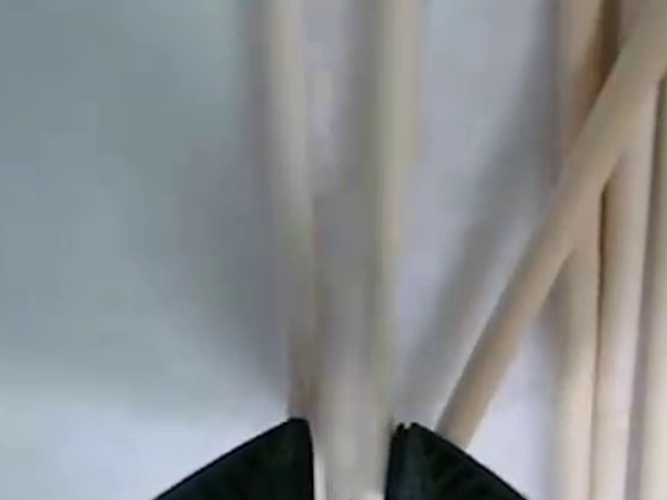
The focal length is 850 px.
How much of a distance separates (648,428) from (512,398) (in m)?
0.024

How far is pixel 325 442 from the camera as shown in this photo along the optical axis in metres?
0.140

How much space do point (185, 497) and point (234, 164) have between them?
4.8 cm

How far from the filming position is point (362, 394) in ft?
0.453

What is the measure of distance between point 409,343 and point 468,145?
3.2cm

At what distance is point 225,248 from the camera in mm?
130

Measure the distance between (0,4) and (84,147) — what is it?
2.1 cm

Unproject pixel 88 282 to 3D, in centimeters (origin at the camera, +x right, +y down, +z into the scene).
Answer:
(-3.7, 0.5, 13.0)

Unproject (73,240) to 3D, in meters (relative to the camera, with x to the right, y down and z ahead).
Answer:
(-0.038, -0.001, 0.128)

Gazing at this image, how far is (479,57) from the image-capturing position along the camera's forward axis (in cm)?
12.4

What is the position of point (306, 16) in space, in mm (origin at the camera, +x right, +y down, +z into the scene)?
(-4, -32, 122)

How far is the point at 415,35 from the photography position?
0.123 m

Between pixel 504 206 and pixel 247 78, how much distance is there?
4.2 centimetres

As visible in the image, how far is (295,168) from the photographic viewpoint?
12.7 centimetres

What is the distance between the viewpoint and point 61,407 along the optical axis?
0.444ft

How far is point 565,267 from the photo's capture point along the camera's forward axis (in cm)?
13.2

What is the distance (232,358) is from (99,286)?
0.023 metres

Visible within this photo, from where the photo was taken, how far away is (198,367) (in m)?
0.135
